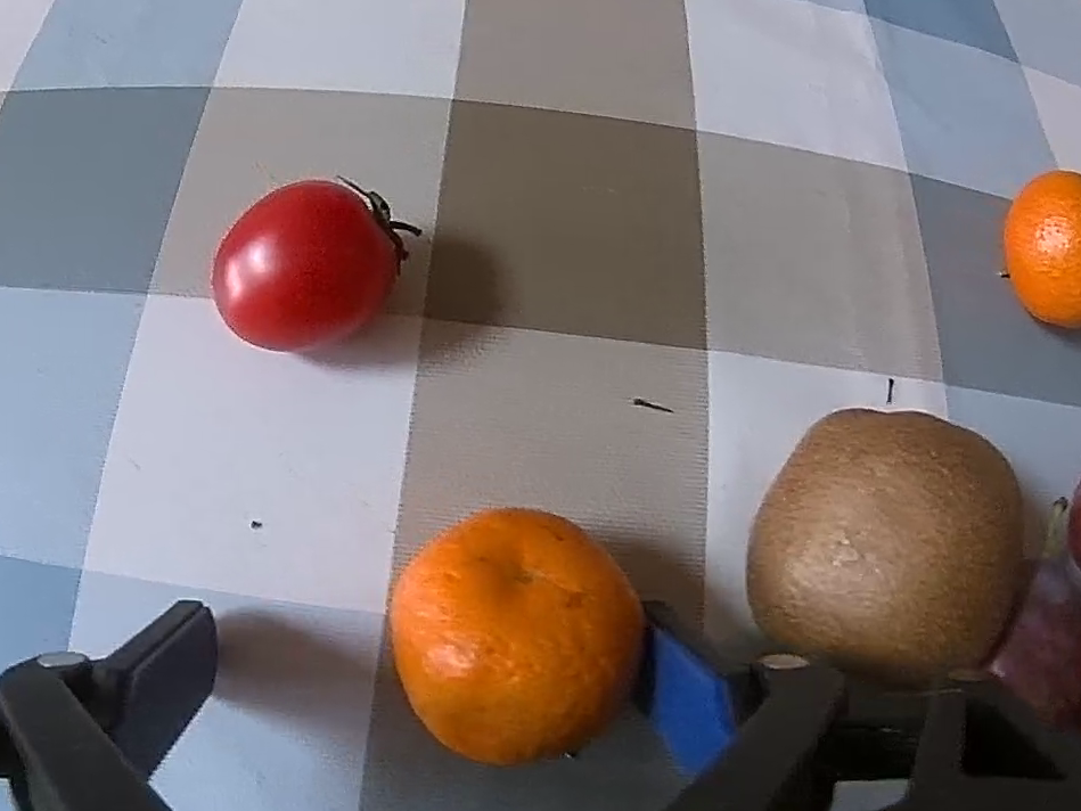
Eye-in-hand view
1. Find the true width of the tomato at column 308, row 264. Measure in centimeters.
About 3.4 centimeters.
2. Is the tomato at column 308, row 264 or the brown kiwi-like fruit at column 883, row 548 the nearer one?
The brown kiwi-like fruit.
